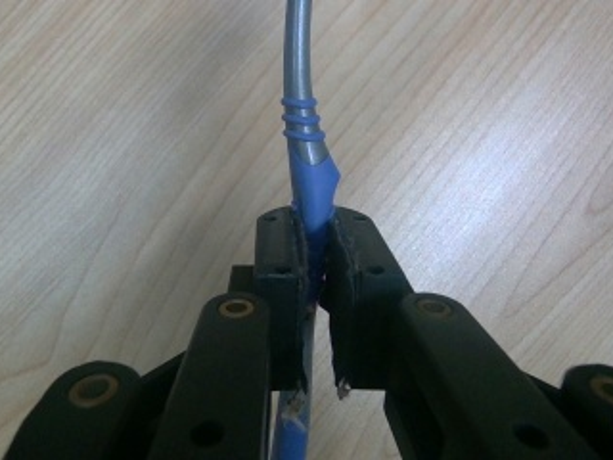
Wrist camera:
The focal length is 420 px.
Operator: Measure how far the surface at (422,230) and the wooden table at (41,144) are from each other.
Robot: About 143 millimeters apart.
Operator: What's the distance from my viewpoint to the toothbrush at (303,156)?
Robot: Approximately 95 millimeters.
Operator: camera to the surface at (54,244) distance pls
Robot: That's 143 millimeters.
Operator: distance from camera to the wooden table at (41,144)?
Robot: Close to 143 millimeters.
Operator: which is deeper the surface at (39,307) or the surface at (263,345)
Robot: Looks like the surface at (39,307).
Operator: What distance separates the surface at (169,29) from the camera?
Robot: About 149 millimeters.
